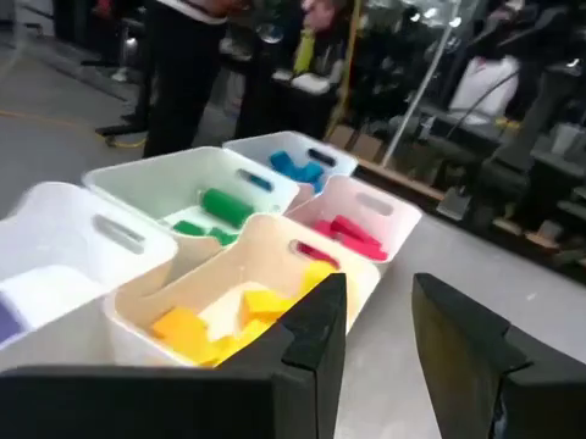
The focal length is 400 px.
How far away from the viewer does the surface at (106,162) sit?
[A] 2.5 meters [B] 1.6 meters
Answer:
[A]
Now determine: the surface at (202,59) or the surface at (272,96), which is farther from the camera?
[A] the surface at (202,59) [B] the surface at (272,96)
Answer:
[B]
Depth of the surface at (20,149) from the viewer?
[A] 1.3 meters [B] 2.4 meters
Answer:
[B]
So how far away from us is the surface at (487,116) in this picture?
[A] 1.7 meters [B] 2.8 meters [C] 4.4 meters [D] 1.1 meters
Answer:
[D]
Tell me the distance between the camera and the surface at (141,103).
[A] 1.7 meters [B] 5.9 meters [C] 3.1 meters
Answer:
[C]
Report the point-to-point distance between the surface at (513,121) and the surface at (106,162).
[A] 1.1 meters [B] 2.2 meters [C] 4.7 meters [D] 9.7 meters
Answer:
[B]
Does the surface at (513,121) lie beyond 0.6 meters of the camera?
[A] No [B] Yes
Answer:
[B]
